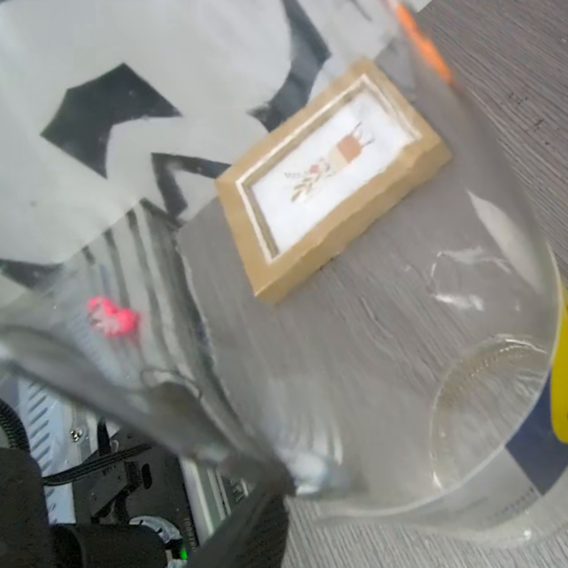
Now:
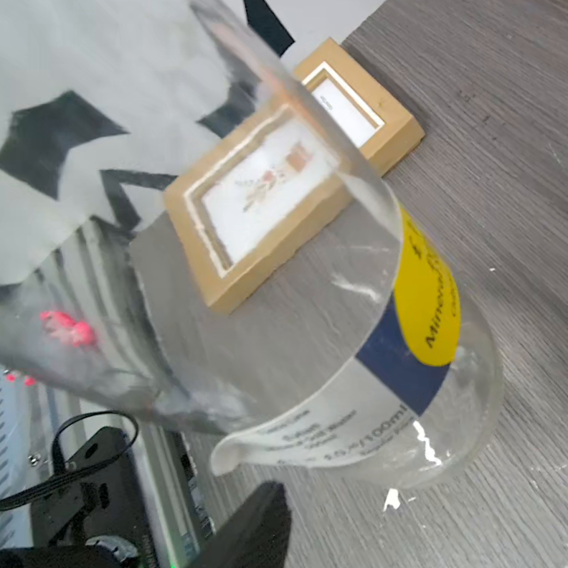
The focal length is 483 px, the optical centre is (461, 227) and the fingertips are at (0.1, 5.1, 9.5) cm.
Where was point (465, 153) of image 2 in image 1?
[516, 156]
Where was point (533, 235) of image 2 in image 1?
out of view
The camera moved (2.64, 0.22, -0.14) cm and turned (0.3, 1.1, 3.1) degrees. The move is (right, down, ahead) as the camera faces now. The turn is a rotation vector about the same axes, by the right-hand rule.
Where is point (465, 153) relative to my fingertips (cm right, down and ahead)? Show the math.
In image 1: (516, 156)
Lens distortion: small
Without the rotation = (516, 156) rotated by (-0.3, -1.1, -3.1) degrees = (503, 156)
Parallax in x = 503 − 465 = 38 px
Pixels from centre = 503 − 461 = 42 px
Depth = (focal length × move right − pixels from centre × move ahead) ÷ parallax = (483 × 2.64 − 42 × (-0.14)) ÷ 38 = (1275.12 − (-5.88)) ÷ 38 = 1281 ÷ 38 = 33.7 cm
Right of the camera ≈ 0.3 cm
Down from the camera ≈ -4.9 cm
From the fingertips = (right, down, depth) − fingertips = (0.3, -4.9, 33.7) − (0.1, 5.1, 9.5) = (0.2, -10.0, 24.2) cm
Is that point where the fingertips would close? no
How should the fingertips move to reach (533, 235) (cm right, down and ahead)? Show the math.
In image 1: out of view, so can't triangulate
Depth by eye ≈ 28.6 cm
Right of the camera = (x − centre x) × depth ÷ focal length = (533 − 461) × 28.6 ÷ 483 = 4.3 cm
Down from the camera = (y − centre y) × depth ÷ focal length = (235 − 227) × 28.6 ÷ 483 = 0.5 cm
From the fingertips = (right, down, depth) − fingertips = (4.3, 0.5, 28.6) − (0.1, 5.1, 9.5) = (4.2, -4.6, 19.1) cm
Is that point where the fingertips would close? no
